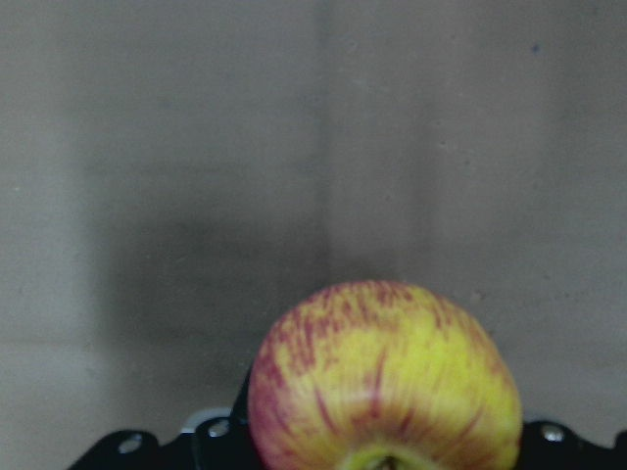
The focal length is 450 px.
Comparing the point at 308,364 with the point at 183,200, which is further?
the point at 183,200

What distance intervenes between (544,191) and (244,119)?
0.097m

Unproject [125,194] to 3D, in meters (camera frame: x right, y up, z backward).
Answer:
(-0.064, 0.014, -0.153)

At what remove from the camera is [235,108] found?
14.5cm

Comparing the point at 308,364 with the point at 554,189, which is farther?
the point at 554,189

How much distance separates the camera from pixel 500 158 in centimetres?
14.1

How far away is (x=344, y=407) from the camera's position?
0.309 ft

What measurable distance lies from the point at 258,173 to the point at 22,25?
8.9 centimetres

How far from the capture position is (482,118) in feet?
0.457

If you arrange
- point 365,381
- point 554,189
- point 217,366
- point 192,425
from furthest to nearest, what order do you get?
point 217,366 > point 554,189 > point 192,425 > point 365,381

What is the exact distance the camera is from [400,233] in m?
0.148

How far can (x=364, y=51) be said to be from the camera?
0.454 ft

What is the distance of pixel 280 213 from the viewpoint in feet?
0.492

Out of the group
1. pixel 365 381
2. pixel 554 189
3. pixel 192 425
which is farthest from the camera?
pixel 554 189

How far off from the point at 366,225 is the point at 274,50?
62 millimetres

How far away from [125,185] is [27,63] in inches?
1.96

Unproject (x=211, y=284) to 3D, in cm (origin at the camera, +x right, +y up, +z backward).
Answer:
(-3.6, -1.6, -15.7)

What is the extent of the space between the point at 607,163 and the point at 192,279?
0.454ft

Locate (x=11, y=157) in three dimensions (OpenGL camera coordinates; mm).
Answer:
(-104, 27, -154)

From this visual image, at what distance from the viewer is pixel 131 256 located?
15.7 cm

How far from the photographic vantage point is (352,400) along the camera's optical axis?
0.309 ft

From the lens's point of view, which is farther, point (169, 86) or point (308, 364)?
point (169, 86)

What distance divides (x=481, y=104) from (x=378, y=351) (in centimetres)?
8.5
